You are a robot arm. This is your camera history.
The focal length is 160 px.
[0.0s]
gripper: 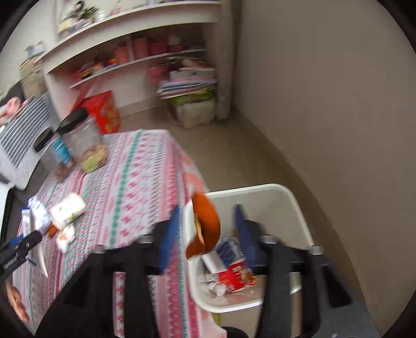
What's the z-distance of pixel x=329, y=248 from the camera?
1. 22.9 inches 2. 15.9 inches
2
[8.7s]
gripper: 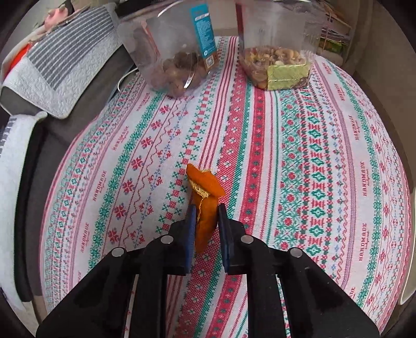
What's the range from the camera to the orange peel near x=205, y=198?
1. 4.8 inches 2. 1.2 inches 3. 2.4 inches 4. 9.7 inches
1
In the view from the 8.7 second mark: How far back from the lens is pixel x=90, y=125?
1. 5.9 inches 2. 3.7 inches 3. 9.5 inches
3
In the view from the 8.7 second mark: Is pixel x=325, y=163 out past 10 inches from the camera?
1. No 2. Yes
1
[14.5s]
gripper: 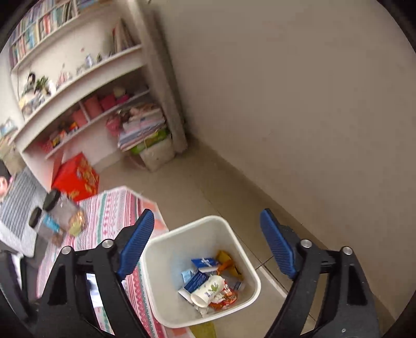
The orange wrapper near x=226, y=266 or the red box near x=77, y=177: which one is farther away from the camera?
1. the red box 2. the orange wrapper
1
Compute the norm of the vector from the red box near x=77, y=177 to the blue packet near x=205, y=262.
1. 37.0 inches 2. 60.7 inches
1
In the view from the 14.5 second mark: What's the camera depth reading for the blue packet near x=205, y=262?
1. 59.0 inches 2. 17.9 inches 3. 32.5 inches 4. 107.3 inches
2
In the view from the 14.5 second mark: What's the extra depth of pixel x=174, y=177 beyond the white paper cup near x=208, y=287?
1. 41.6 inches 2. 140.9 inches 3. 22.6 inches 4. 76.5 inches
3
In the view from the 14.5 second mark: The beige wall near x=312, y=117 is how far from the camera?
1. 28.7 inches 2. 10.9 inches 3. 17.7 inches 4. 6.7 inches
2
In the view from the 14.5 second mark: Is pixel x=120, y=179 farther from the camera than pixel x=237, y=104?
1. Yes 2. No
1
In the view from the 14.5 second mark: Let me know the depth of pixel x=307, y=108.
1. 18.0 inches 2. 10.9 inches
2
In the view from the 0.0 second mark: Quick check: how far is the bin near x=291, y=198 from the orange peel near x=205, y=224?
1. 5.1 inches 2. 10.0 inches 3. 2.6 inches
2
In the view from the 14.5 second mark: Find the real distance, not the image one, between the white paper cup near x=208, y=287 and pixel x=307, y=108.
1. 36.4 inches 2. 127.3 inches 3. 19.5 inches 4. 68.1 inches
3
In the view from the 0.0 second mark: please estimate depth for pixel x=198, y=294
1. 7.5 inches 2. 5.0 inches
1
